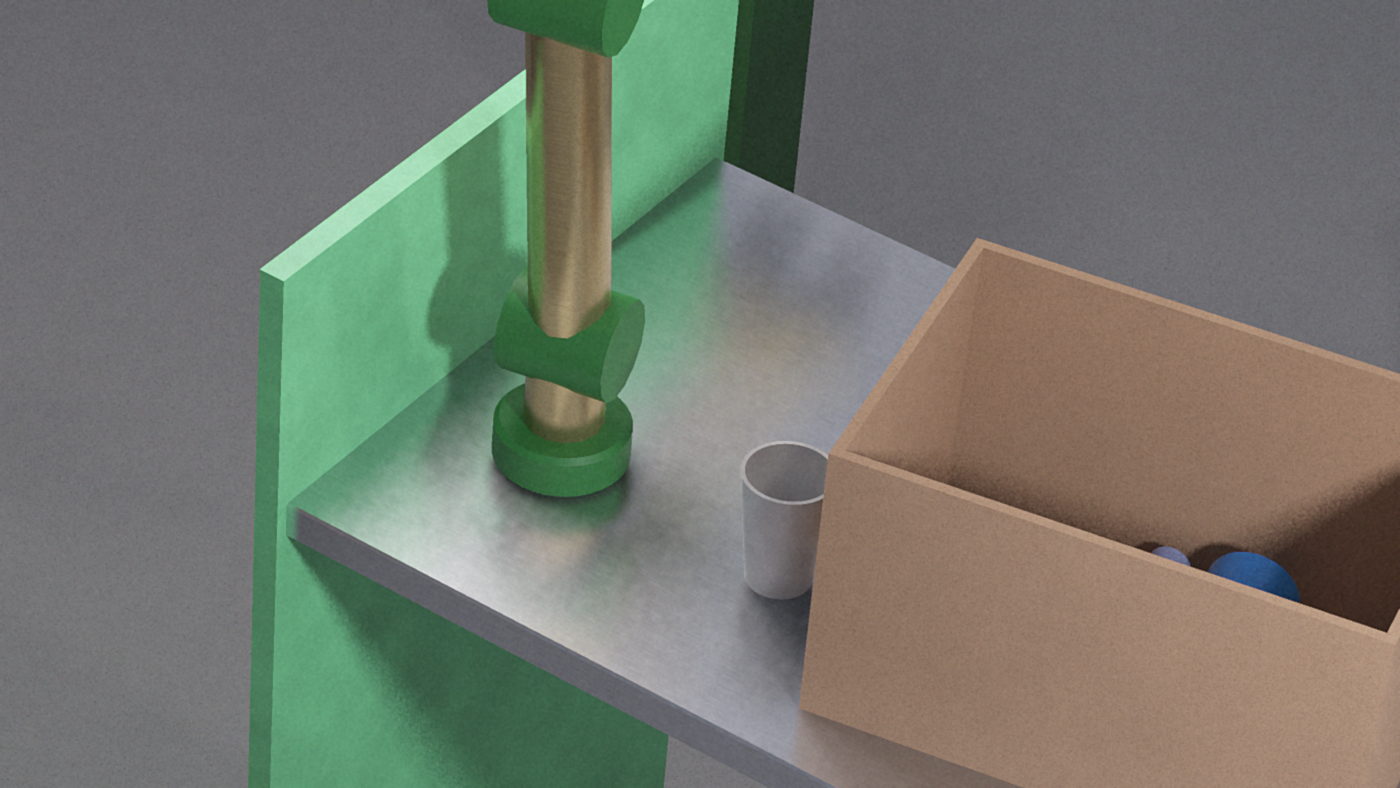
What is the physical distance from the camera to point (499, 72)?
5.46m

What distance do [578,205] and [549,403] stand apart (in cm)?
18.7

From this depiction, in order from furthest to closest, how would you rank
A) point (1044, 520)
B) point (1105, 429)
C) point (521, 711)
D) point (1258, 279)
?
point (1258, 279)
point (521, 711)
point (1105, 429)
point (1044, 520)

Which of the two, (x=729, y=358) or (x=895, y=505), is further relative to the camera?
(x=729, y=358)

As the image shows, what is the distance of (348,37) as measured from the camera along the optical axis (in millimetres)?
5491

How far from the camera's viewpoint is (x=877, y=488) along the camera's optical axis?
10.427 ft

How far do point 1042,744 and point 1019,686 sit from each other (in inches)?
1.84

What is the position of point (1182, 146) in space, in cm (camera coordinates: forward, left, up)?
(544.8, -52.6, 27.0)

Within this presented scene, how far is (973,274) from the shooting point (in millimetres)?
3357

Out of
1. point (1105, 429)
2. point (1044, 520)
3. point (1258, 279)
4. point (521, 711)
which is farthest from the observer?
point (1258, 279)

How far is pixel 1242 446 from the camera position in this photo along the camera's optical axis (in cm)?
336.5

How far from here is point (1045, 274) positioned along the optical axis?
3352 millimetres

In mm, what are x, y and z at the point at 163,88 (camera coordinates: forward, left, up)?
(5392, 579, 330)

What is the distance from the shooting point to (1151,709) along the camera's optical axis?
318.8 cm

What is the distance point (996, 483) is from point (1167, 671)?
34.1cm

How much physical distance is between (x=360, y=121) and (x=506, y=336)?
1991mm

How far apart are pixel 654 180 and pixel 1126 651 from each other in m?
0.71

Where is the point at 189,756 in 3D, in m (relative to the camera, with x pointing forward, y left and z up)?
(4.583, 0.469, -0.333)

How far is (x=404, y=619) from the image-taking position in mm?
3668

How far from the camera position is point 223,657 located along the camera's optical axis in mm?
4691

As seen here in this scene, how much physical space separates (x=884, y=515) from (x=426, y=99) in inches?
90.39

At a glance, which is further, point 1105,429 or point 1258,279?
point 1258,279

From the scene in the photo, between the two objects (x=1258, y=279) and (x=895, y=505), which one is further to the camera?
(x=1258, y=279)
